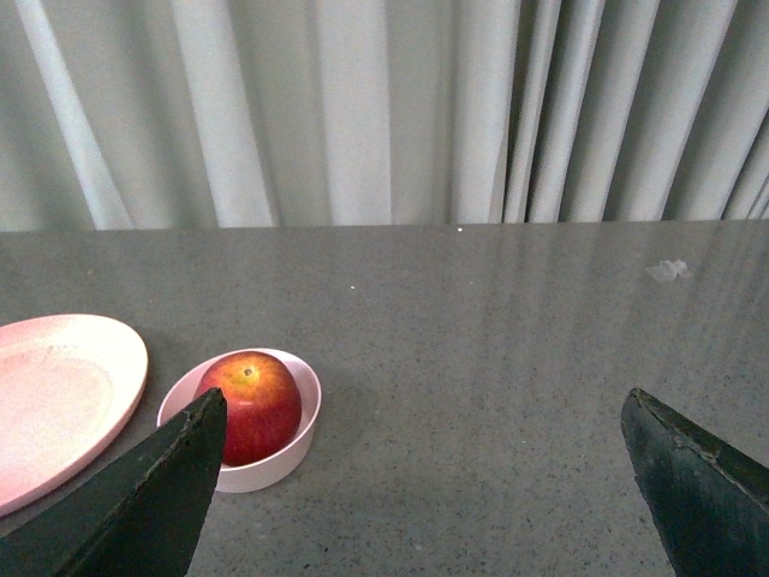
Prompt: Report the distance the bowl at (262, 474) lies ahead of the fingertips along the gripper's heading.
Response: About 14.9 centimetres.

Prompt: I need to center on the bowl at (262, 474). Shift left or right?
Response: Left.

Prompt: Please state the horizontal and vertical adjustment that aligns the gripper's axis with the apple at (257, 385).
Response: Left: 9.8 centimetres, then down: 15.4 centimetres.

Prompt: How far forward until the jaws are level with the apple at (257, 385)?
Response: About 18.3 centimetres.

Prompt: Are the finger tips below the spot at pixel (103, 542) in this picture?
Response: No.

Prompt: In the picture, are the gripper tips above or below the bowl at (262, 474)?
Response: Above.

